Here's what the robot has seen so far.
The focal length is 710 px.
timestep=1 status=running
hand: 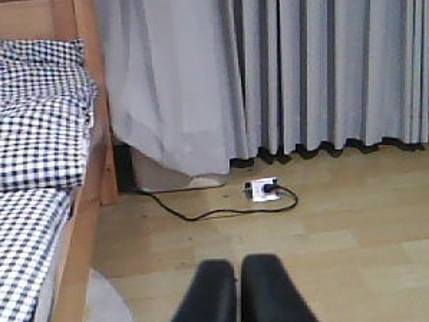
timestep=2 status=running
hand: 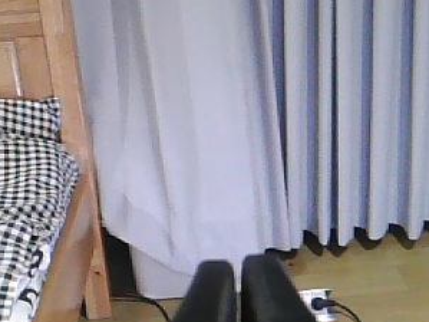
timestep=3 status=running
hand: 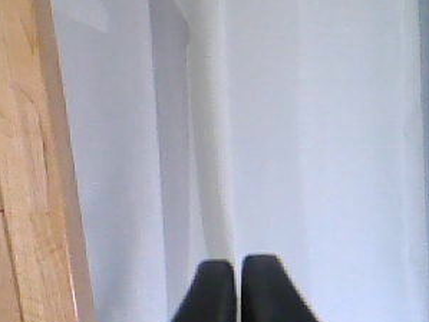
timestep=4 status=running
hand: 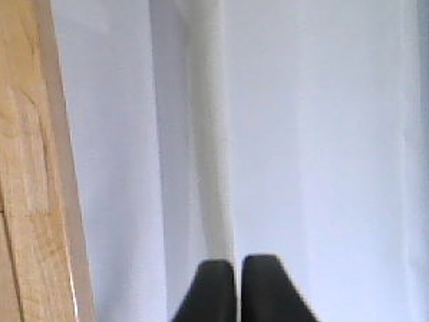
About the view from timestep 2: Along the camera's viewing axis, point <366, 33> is one hundred eighty-nine centimetres out.
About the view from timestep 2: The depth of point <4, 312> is ninety-five centimetres.
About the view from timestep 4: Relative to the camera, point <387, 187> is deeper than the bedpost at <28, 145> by twenty-two centimetres.
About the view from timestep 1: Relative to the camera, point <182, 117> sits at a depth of two hundred fifty centimetres.
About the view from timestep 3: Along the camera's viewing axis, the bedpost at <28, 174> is seventy-three centimetres out.
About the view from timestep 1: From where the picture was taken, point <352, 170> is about two hundred sixty-eight centimetres away.
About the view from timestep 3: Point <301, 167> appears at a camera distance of ninety-one centimetres.
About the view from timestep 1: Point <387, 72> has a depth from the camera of two hundred seventy-three centimetres.
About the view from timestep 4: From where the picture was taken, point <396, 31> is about eighty-four centimetres away.
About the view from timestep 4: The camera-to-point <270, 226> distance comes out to ninety-three centimetres.
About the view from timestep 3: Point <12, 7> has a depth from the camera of sixty-seven centimetres.
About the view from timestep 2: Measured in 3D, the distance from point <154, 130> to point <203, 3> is thirty-three centimetres.
